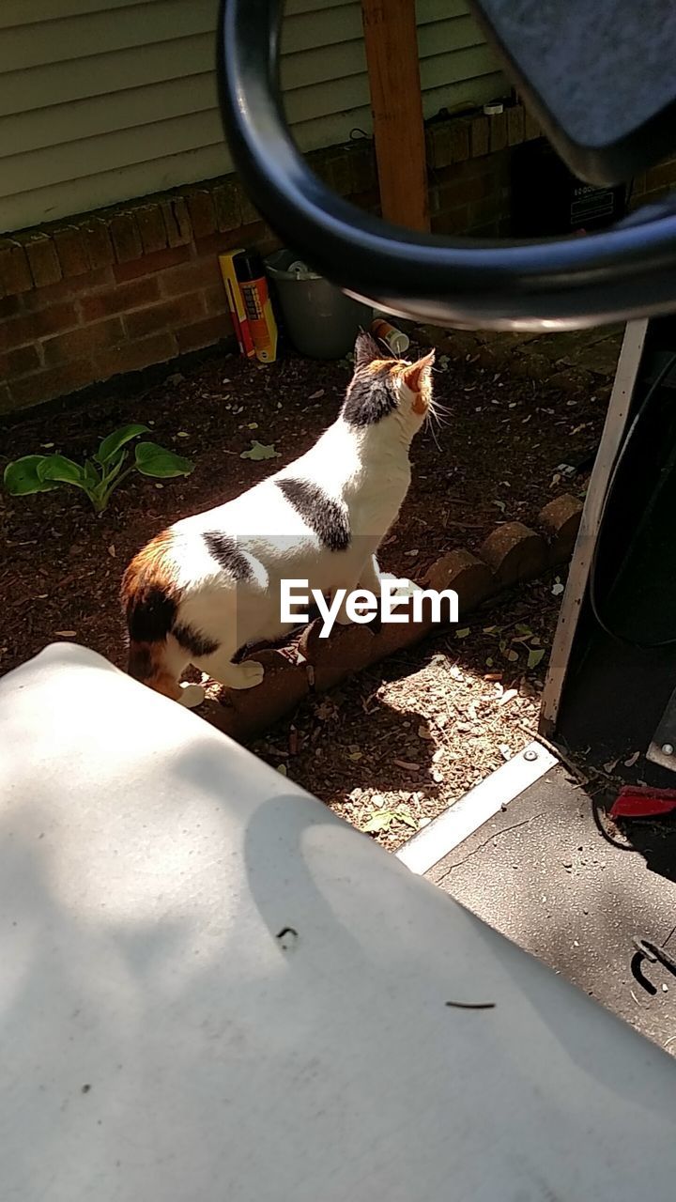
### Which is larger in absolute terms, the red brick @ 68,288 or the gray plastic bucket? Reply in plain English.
The gray plastic bucket, in real size.

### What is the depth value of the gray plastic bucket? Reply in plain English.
The depth is 274 cm.

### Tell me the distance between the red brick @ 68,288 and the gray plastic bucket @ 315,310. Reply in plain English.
I'd say 54 cm.

